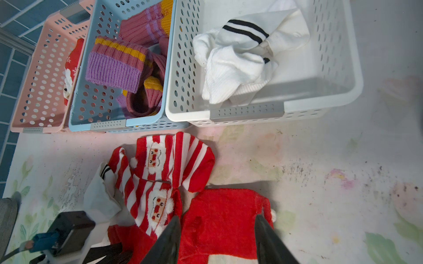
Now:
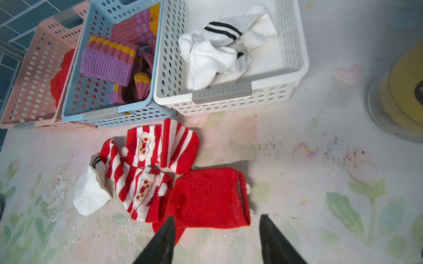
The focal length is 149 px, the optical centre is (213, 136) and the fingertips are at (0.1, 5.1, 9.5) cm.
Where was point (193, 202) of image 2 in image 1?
[210, 226]
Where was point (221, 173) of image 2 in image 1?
[241, 196]
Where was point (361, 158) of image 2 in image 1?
[414, 195]
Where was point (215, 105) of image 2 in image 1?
[235, 122]
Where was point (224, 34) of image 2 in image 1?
[247, 35]
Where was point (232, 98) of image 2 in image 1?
[258, 118]
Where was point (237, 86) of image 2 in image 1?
[266, 106]
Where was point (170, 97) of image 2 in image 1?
[185, 113]
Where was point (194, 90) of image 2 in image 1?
[211, 103]
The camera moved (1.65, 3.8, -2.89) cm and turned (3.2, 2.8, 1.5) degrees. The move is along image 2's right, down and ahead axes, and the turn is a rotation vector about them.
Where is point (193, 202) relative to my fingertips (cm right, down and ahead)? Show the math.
Match in image 1: (210, 226)
Lens distortion: small
Without the rotation = (210, 226) rotated by (-3.2, -2.8, -1.5) degrees = (205, 238)
Parallax in y = 238 − 202 = 36 px
Pixels from centre = 238 − 136 = 102 px
Depth = (focal length × move down − pixels from centre × move ahead) ÷ parallax = (149 × 3.8 − 102 × (-2.89)) ÷ 36 = (566.2 − (-294.78)) ÷ 36 = 860.98 ÷ 36 = 23.9 cm
Right of the camera ≈ -3.2 cm
Down from the camera ≈ 9.8 cm
Offset = (right, down, depth) − fingertips = (-3.2, 9.8, 23.9) − (0.1, 5.1, 9.5) = (-3.3, 4.7, 14.4) cm
Is that point where the fingertips would close? no
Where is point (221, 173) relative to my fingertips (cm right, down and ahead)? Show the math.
Match in image 1: (241, 196)
Lens distortion: small
Without the rotation = (241, 196) rotated by (-3.2, -2.8, -1.5) degrees = (236, 205)
Parallax in y = 205 − 173 = 32 px
Pixels from centre = 205 − 136 = 69 px
Depth = (focal length × move down − pixels from centre × move ahead) ÷ parallax = (149 × 3.8 − 69 × (-2.89)) ÷ 32 = (566.2 − (-199.41)) ÷ 32 = 765.61 ÷ 32 = 23.9 cm
Right of the camera ≈ 1.4 cm
Down from the camera ≈ 5.6 cm
Offset = (right, down, depth) − fingertips = (1.4, 5.6, 23.9) − (0.1, 5.1, 9.5) = (1.3, 0.5, 14.4) cm
Is that point where the fingertips would close? no
